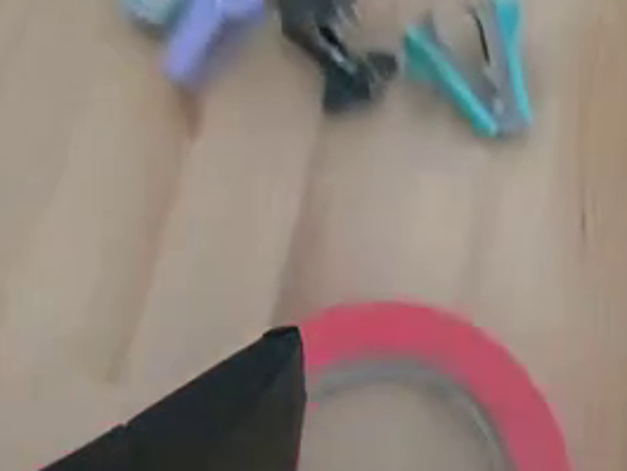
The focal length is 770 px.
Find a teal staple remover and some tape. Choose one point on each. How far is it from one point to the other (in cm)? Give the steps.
Teal staple remover: at (483, 88), depth: about 30.0 cm
Tape: at (377, 330), depth: about 27.5 cm
Gap across the image: about 9.9 cm
Depth gap = 30.0 - 27.5 = 2.5 cm
Distance = sqrt(gap across the image^2 + depth gap^2) = sqrt(9.9^2 + 2.5^2) = 10.2 cm
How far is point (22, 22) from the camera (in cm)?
31.0
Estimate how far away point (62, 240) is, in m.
0.280
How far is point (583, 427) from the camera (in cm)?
26.9
